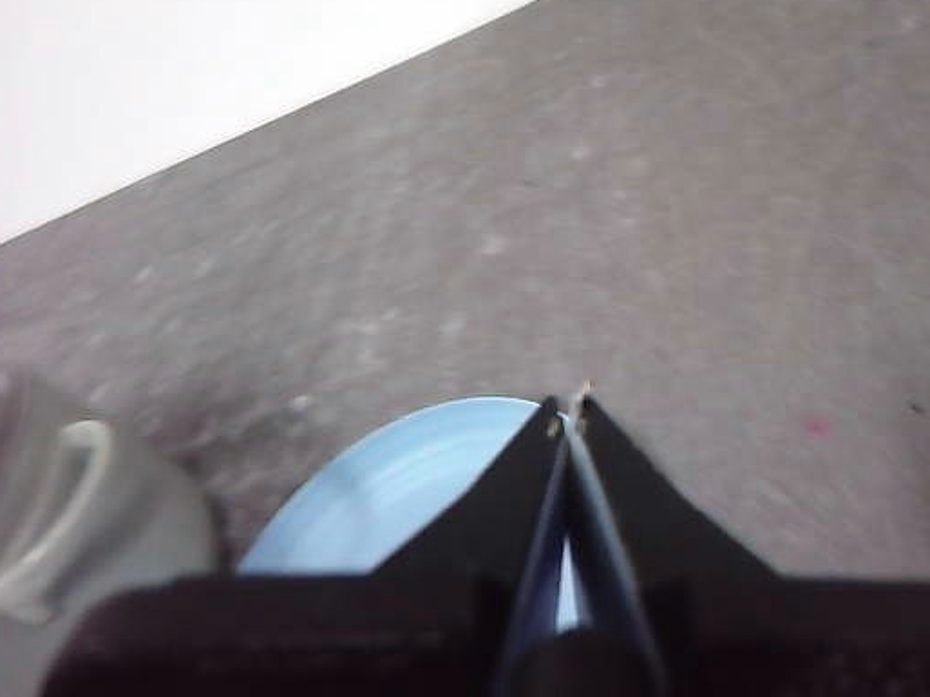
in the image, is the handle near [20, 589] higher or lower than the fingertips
lower
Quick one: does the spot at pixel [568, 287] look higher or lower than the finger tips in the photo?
higher
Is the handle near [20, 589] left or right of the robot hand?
left
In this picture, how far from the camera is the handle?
around 272 millimetres
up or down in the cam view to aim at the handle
down
